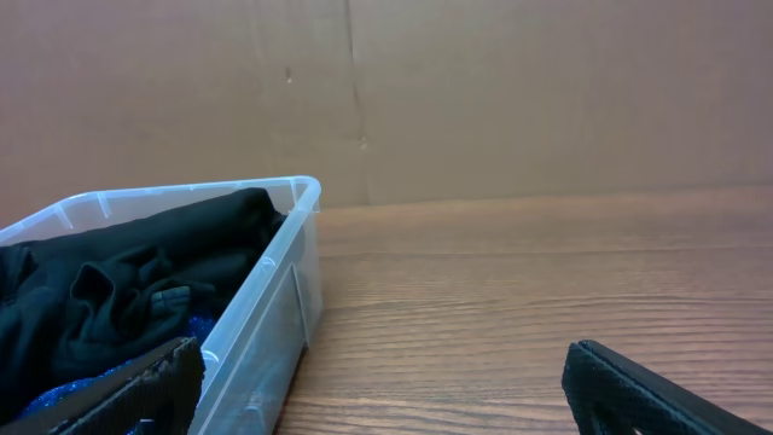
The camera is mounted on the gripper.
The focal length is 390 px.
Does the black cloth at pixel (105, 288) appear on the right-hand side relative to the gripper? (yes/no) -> no
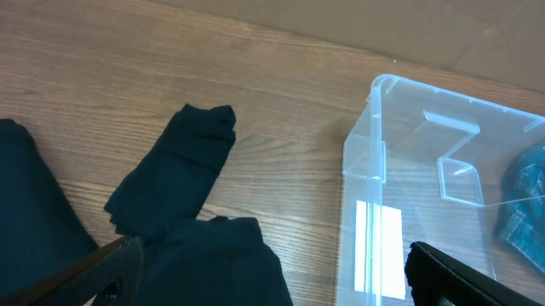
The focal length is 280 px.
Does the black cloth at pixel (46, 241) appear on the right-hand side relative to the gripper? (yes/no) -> no
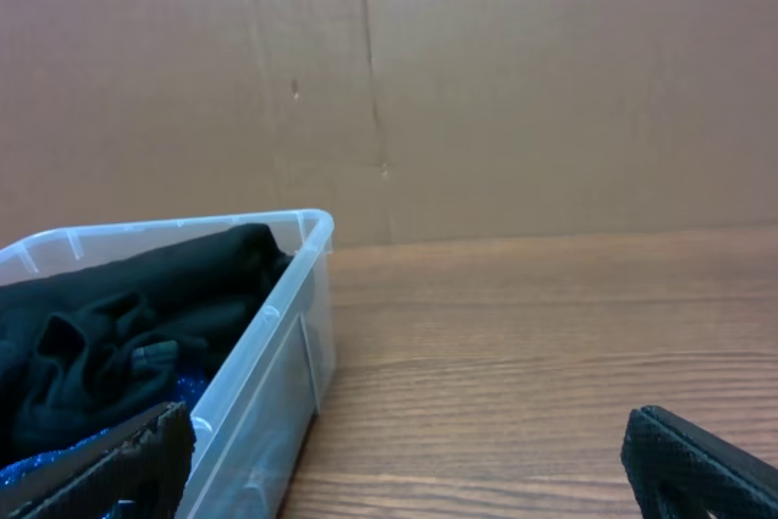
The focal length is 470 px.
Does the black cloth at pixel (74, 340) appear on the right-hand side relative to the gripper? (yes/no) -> no
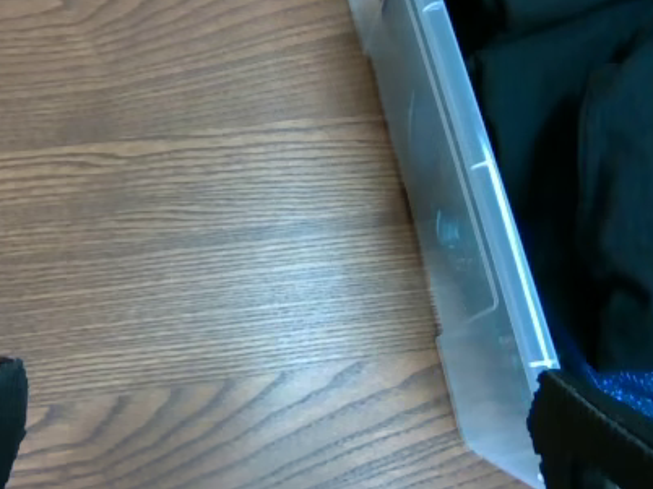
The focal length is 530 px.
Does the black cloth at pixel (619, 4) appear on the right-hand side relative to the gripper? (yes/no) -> yes
